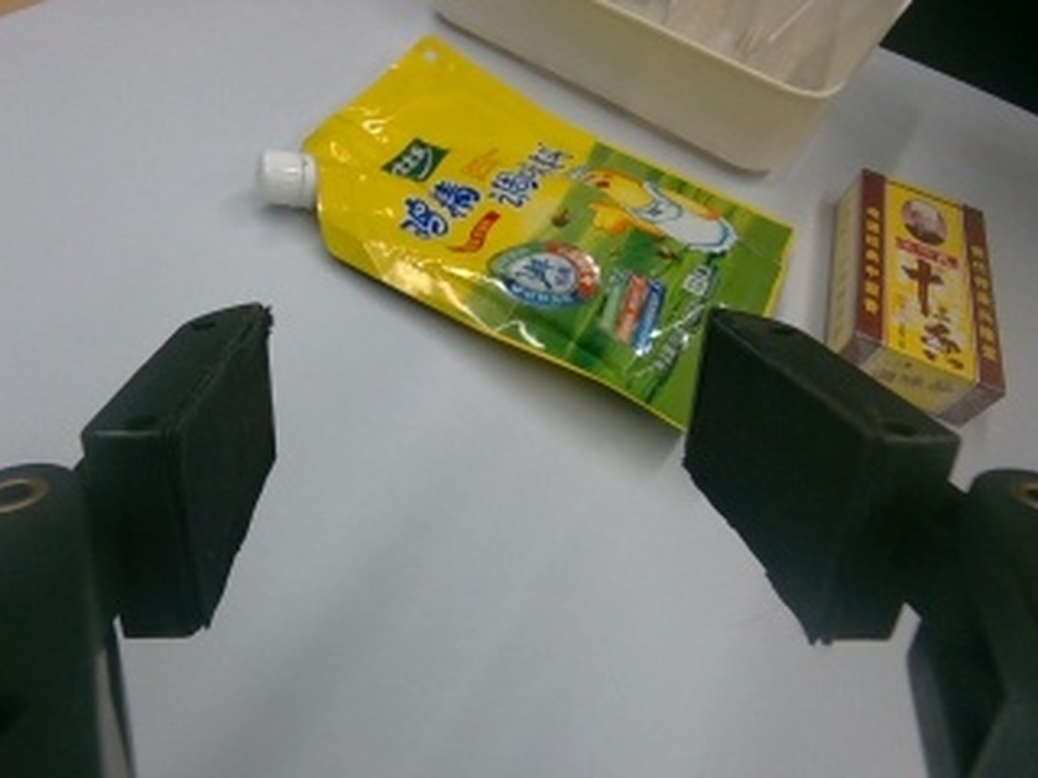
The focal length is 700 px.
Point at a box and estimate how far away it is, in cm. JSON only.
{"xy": [913, 299], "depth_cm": 28.3}
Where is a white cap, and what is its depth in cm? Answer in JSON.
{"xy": [287, 173], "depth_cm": 26.9}
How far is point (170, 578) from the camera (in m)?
0.08
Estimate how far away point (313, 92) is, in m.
0.34
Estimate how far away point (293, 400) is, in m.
0.23
